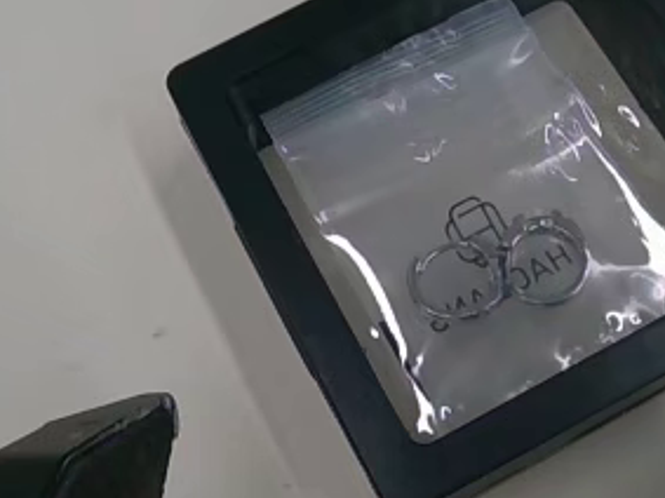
> Give the depth of the spot at pixel (558,348) relative to the camera.
Options: 121 millimetres | 248 millimetres
121 millimetres
> how far away is the spot at pixel (186,238) from the camera in this shot
Options: 306 millimetres | 140 millimetres | 207 millimetres
140 millimetres
> The spot at pixel (518,419) — depth?
Options: 211 millimetres | 109 millimetres
109 millimetres
